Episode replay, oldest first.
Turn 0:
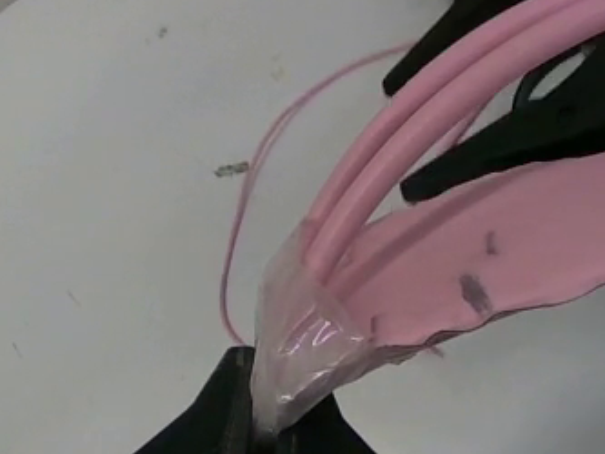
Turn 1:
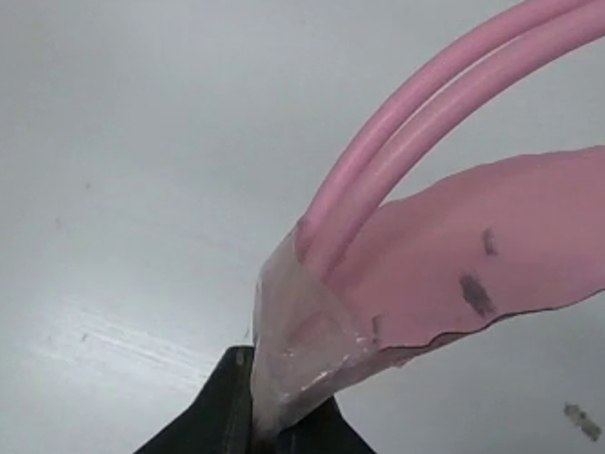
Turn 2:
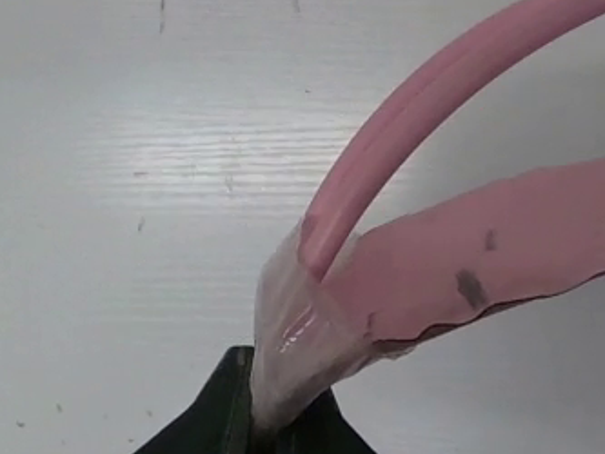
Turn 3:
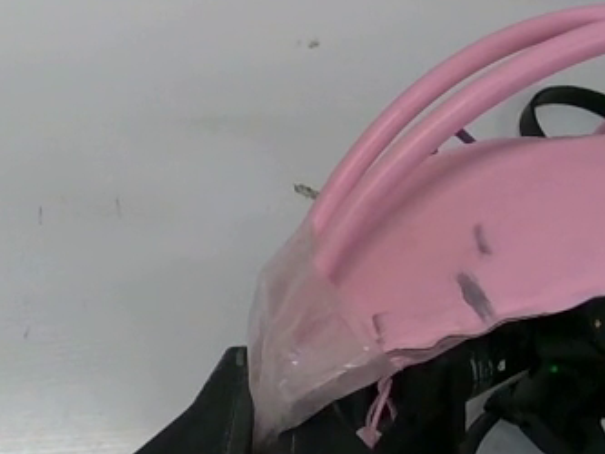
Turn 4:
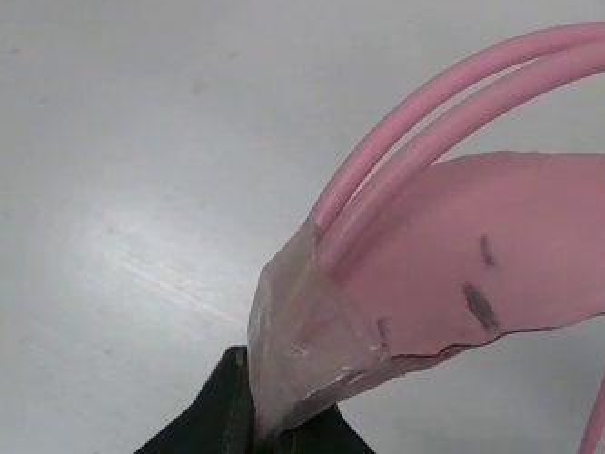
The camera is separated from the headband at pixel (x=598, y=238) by 10.5 cm.
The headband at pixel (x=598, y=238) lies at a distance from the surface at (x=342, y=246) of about 3.8 cm.
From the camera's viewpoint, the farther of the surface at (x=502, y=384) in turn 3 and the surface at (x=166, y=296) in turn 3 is the surface at (x=166, y=296) in turn 3.
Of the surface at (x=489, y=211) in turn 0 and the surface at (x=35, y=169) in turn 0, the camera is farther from the surface at (x=35, y=169) in turn 0.
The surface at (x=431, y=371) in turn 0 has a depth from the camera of 52.8 cm.
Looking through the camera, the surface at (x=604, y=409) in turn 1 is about 48.2 cm away.
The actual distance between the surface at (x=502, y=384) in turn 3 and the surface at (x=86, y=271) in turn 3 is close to 34.5 cm.
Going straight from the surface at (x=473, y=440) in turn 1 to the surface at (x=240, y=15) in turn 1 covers 35.0 cm.
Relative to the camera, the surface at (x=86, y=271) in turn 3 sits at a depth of 59.5 cm.
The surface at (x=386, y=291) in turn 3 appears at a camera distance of 10.2 cm.
